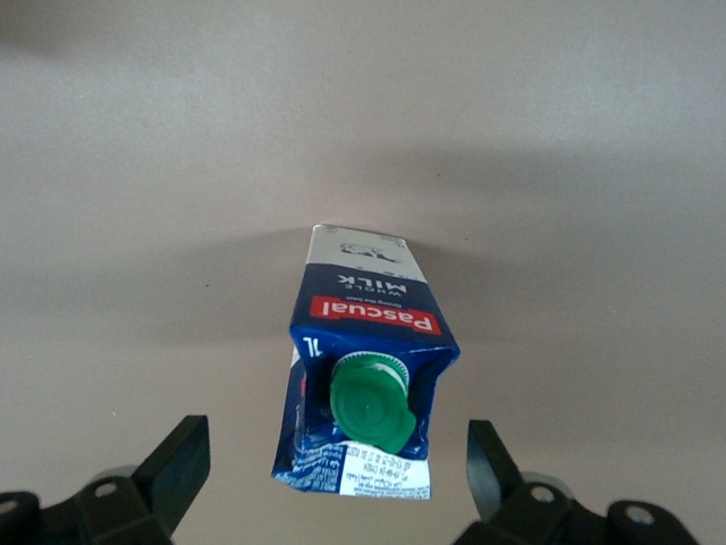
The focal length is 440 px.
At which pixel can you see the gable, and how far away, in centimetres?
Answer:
(336, 477), 18.0 centimeters
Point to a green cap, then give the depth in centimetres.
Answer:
(370, 399), 16.5 centimeters
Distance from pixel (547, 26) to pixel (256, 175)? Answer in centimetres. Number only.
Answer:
23.9
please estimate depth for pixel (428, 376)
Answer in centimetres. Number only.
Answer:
18.1
